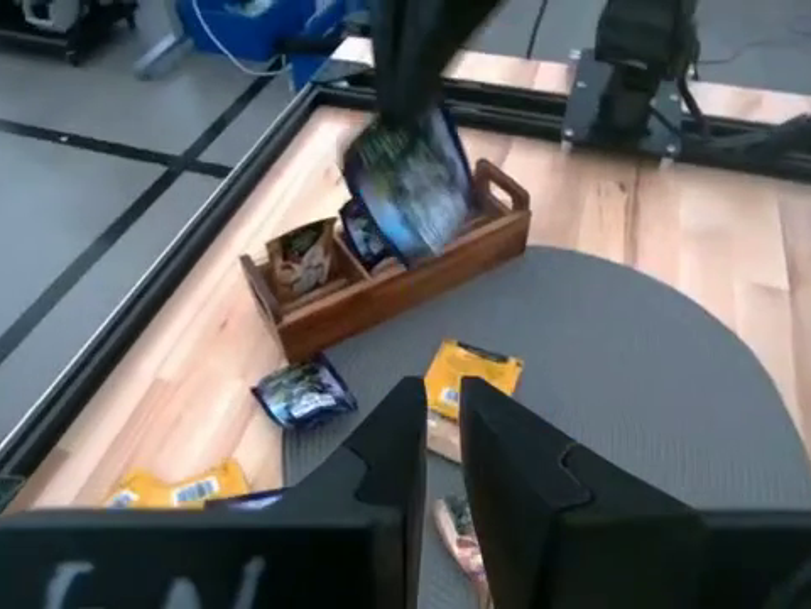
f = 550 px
1. Needed: the hand-frame displacement taking the fingertips to the yellow packet at pixel (218, 482). A rough figure will do.
To get to the yellow packet at pixel (218, 482): 5 inches to the left, 7 inches down and 8 inches forward.
2. What's the along-axis gap between the gripper tips and the wooden tray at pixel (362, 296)? A rough figure will do.
The wooden tray: 12 inches.
3. am i left of the wooden tray
no
